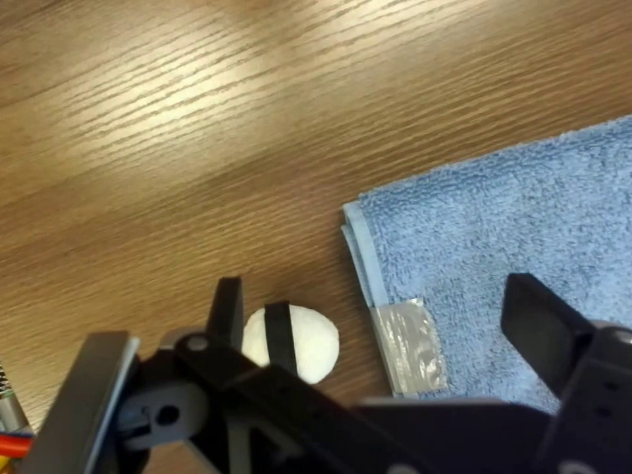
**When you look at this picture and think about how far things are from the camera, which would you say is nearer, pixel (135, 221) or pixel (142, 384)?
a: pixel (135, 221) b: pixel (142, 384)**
b

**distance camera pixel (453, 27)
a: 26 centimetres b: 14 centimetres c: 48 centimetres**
a

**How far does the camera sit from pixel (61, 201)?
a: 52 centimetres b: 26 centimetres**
b

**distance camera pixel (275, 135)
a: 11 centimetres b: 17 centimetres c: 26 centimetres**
c

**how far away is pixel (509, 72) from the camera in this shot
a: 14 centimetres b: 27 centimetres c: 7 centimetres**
b

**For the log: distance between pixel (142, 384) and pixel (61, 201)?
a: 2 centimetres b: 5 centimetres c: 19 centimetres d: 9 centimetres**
c

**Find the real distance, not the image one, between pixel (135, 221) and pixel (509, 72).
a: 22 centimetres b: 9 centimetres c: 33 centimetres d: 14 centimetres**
a

